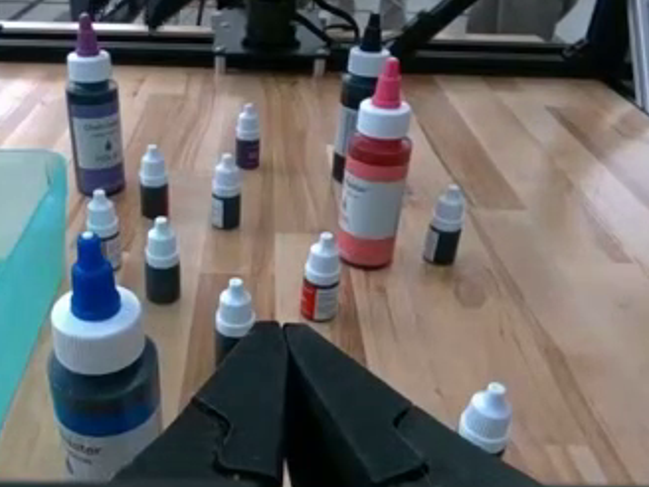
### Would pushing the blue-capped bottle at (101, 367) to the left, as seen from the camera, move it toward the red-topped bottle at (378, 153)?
No

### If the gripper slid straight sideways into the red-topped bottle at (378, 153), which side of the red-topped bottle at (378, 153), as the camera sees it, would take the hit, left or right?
Left

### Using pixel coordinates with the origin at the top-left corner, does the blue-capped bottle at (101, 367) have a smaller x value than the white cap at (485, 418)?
Yes

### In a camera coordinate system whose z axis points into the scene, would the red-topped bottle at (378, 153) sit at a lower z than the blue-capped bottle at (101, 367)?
No

